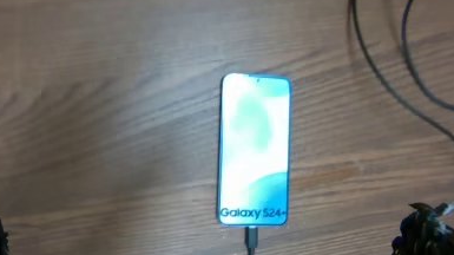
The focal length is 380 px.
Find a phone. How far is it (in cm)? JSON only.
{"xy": [256, 95], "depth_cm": 41.0}
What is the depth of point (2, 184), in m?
0.378
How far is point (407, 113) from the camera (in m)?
0.442
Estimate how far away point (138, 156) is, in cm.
39.8
